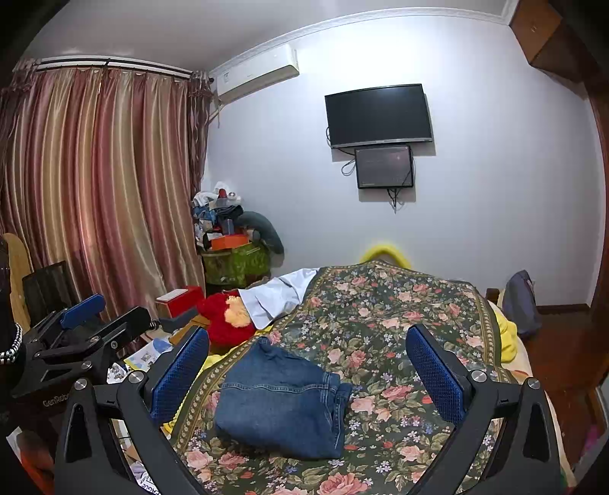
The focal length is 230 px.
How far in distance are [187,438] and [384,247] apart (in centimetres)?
165.3

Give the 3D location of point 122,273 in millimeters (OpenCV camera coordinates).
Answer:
(-1369, 126, 1338)

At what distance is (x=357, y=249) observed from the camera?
179.8cm

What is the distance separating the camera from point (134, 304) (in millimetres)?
1401

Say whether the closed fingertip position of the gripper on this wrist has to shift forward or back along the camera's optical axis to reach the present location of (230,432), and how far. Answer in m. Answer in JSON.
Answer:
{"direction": "forward", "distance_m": 0.195}

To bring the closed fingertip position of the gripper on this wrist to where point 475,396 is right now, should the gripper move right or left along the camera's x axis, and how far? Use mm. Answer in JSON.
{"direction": "right", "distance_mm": 57}

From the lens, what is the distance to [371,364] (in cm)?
52.9

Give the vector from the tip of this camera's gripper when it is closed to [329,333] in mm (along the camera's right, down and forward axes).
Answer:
(67, 195, 553)

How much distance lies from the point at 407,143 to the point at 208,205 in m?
1.708

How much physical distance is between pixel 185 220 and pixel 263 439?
191.4 centimetres

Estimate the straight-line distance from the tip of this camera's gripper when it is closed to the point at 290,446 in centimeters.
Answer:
32.3

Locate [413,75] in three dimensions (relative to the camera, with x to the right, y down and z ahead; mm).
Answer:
(778, -1328, 1197)

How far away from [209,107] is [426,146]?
211.7cm

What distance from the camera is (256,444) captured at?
314 millimetres

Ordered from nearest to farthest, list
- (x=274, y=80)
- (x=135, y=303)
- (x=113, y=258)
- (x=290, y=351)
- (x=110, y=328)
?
(x=110, y=328), (x=290, y=351), (x=113, y=258), (x=135, y=303), (x=274, y=80)

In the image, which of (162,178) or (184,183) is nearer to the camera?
(162,178)

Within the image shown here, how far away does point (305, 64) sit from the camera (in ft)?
4.910

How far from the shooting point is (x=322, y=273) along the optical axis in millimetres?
1100

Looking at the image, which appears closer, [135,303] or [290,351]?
[290,351]

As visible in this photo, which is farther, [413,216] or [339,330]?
[413,216]

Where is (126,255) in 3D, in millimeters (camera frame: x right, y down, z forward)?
(-1369, -10, 1387)

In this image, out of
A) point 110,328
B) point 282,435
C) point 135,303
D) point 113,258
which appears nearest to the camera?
point 110,328

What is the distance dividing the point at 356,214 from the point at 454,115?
3.586 feet

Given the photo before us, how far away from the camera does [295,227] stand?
196.7 cm

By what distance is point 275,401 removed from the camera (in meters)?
0.385

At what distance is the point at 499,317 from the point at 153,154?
7.949 ft

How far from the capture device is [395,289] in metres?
0.894
